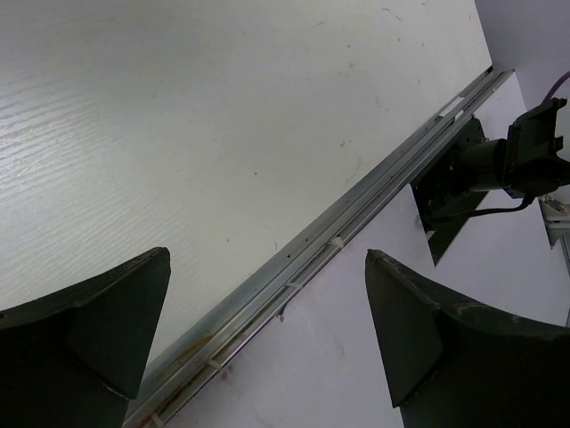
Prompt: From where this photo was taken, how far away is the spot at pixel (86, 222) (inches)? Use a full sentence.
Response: Measured from the camera, the spot at pixel (86, 222) is 8.5 inches away.

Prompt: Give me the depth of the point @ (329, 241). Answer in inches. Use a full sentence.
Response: The range from the camera to the point @ (329, 241) is 13.4 inches.

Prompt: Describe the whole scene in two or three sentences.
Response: A pale, scuffed surface fills most of the view, with grey metal strips running diagonally across it from the lower left to the upper right. Two dark gripper fingers reach in from the bottom corners, with nothing held between them. At the right, a black piece of equipment with a cable sits by a dark opening.

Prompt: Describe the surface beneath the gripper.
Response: It is a pale, mostly bare surface with small marks and scuffs.

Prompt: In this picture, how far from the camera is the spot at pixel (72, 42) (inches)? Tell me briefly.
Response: The spot at pixel (72, 42) sits 8.4 inches from the camera.

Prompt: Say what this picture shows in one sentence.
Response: A gripper's two dark fingers are held over a pale, bare surface crossed diagonally by a grey metal track, with a black device and cable at the right.

